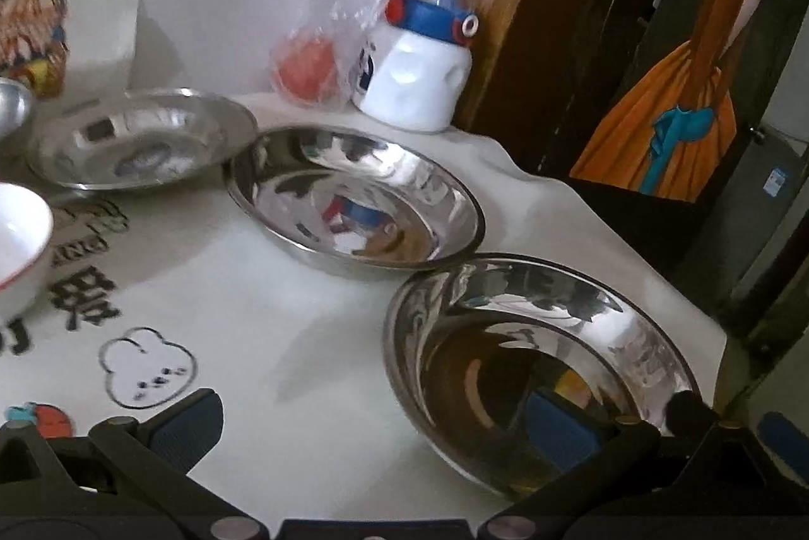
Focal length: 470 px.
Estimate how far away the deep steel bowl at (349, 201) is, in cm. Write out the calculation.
True size ≈ 15.7 cm
Edge pixels: (227, 169), (481, 239)
Size in pixels = √((481 − 227)² + (239 − 169)²) = 263 px
Distance from the camera = focal length × true size / size in pixels = 470 × 15.7 / 263 = 28.1 cm
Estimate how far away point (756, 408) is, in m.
1.11
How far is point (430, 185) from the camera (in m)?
0.32
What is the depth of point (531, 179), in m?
0.46
